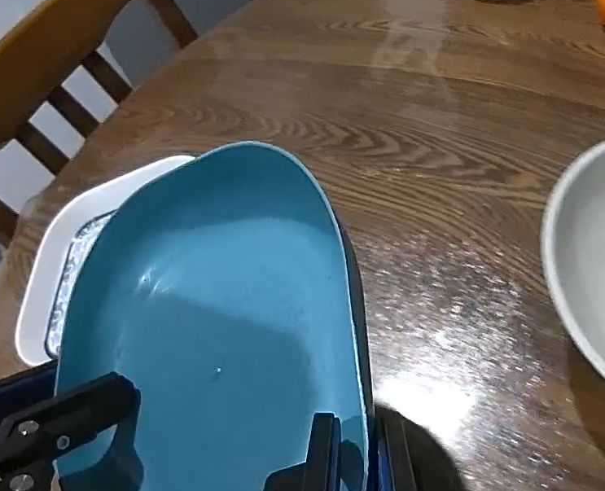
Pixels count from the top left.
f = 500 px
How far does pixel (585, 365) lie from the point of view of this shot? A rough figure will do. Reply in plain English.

Seen from the camera, pixel (585, 365) lies at a depth of 191 millimetres.

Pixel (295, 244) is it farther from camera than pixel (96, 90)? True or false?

False

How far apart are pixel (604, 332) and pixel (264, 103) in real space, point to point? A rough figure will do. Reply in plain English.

Taking depth into account, pixel (604, 332) and pixel (264, 103) are 308 millimetres apart.

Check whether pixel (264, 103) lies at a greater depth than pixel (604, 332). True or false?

True

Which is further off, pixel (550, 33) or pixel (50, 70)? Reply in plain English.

Checking pixel (550, 33) against pixel (50, 70), the farther from the camera turns out to be pixel (50, 70).

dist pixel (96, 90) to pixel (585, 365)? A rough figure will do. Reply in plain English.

Pixel (96, 90) and pixel (585, 365) sit about 1985 millimetres from each other.

